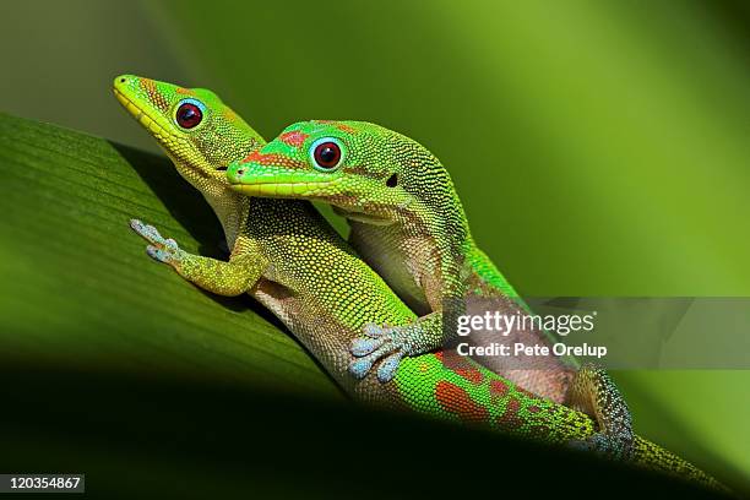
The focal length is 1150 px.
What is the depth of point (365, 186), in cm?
9.2
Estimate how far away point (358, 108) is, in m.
0.086
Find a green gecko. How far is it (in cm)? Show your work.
Position in the image: (335, 286)
Edges: (114, 90), (712, 482)
Apparent size = sqrt((712 - 114)**2 + (482 - 90)**2) = 715 px
Physical size ~ 5.9 cm
Distance from the camera = focal length * physical size / apparent size = 1150 * 5.9 / 715 = 9.5 cm
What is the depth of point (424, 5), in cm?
8.3
